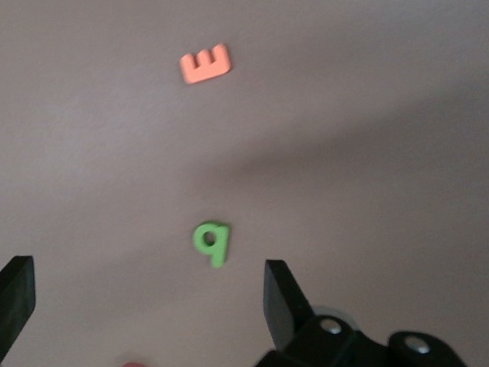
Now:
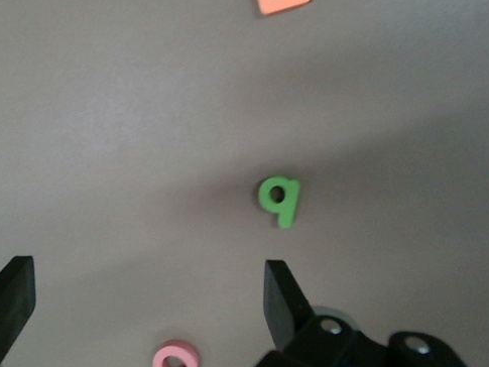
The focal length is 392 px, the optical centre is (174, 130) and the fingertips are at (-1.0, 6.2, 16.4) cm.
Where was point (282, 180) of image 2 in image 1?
[213, 227]
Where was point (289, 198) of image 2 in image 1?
[220, 241]
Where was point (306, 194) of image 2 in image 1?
[233, 238]
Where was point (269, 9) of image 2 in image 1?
[194, 79]
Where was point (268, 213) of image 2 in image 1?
[202, 254]
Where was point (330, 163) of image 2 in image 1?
[253, 211]
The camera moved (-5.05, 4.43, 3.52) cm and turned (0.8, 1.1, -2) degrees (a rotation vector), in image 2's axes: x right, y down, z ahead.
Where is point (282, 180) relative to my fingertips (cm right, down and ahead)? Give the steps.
Match in image 1: (213, 227)
Lens distortion: small
With the camera's turn undone = (213, 227) rotated by (-0.8, -1.1, 2) degrees = (202, 234)
Disparity in x = 202 - 282 = -80 px
Pixels from centre = 202 - 174 = 28 px
Depth = (focal length * move right - pixels from centre * move ahead) / disparity = (392 * (-5.05) - 28 * 3.52) / (-80) = (-1979.6 - 98.56) / (-80) = -2078.16 / (-80) = 26.0 cm
Right of the camera = (x - centre x) * depth / focal length = (282 - 174) * 26.0 / 392 = 7.2 cm
Down from the camera = (y - centre y) * depth / focal length = (180 - 130) * 26.0 / 392 = 3.3 cm
Offset = (right, down, depth) - fingertips = (7.2, 3.3, 26.0) - (-1.0, 6.2, 16.4) = (8.2, -2.9, 9.6) cm
Between the fingers? no
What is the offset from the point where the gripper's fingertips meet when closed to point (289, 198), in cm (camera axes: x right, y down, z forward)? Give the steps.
Match in image 1: (220, 241)
Lens distortion: small
With the camera's turn undone = (220, 241) rotated by (-0.8, -1.1, 2) degrees = (209, 248)
Disparity in x = 209 - 289 = -80 px
Pixels from centre = 209 - 174 = 35 px
Depth = (focal length * move right - pixels from centre * move ahead) / disparity = (392 * (-5.05) - 35 * 3.52) / (-80) = (-1979.6 - 123.2) / (-80) = -2102.8 / (-80) = 26.3 cm
Right of the camera = (x - centre x) * depth / focal length = (289 - 174) * 26.3 / 392 = 7.7 cm
Down from the camera = (y - centre y) * depth / focal length = (198 - 130) * 26.3 / 392 = 4.6 cm
Offset = (right, down, depth) - fingertips = (7.7, 4.6, 26.3) - (-1.0, 6.2, 16.4) = (8.7, -1.6, 9.9) cm
Between the fingers? no
